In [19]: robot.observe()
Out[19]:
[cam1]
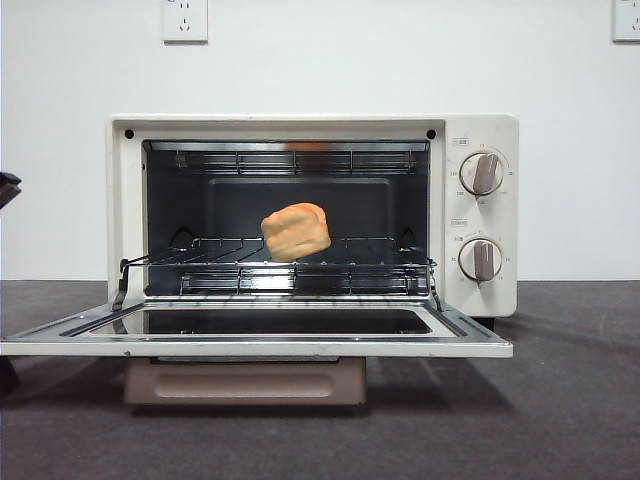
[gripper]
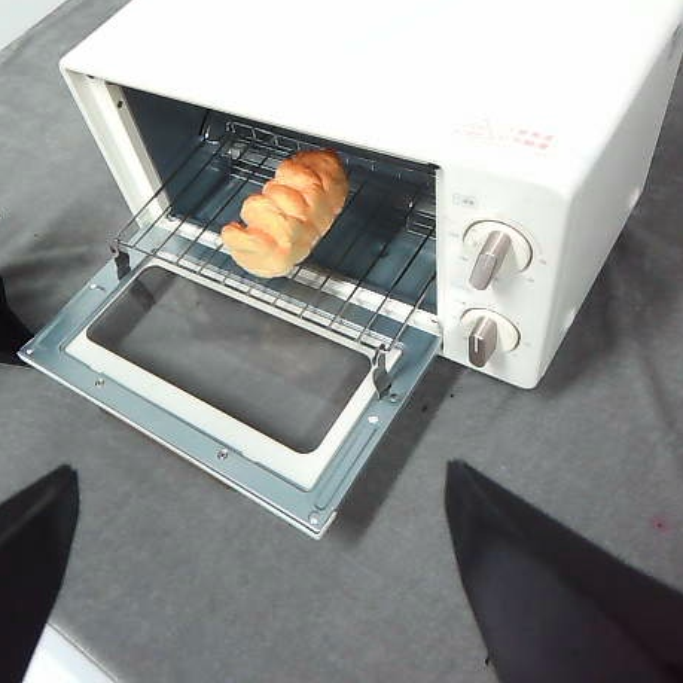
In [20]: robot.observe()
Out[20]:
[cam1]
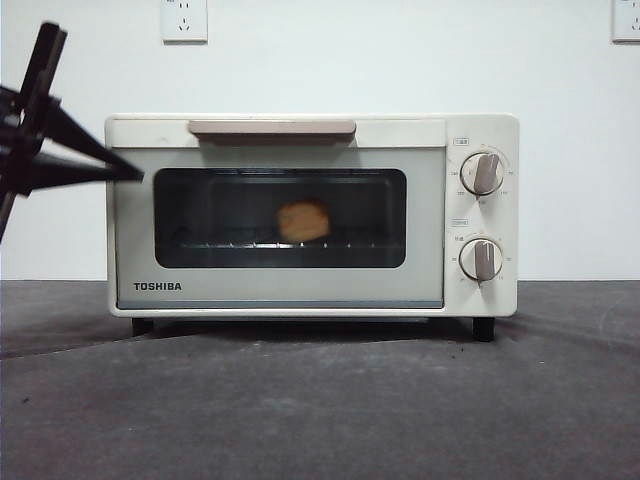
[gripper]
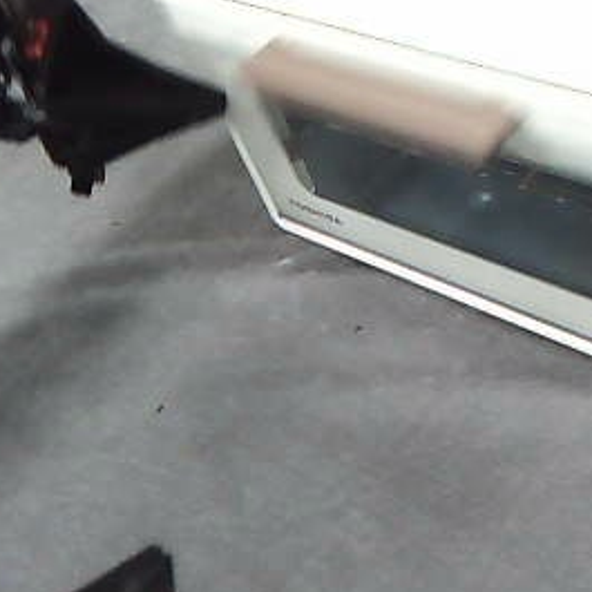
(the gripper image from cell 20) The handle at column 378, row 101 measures 2.6 centimetres across.
